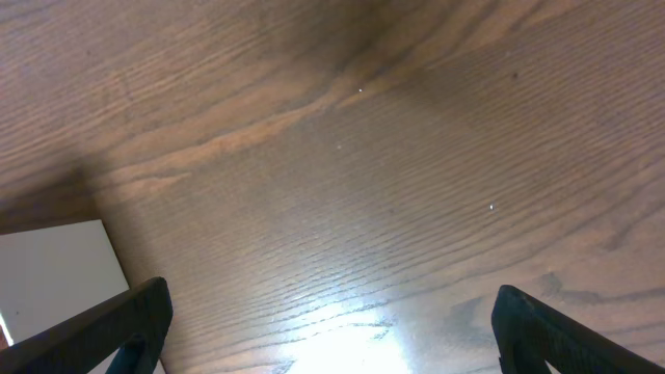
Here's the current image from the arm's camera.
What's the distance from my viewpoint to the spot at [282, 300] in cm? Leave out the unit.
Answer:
28.6
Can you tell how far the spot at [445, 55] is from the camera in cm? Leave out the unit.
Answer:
26.3
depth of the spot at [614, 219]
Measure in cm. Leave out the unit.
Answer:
24.8
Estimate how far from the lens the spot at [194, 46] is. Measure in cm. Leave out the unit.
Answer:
29.3
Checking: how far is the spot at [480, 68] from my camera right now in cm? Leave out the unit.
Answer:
26.0
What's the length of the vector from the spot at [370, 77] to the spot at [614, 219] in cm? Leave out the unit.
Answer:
21.3
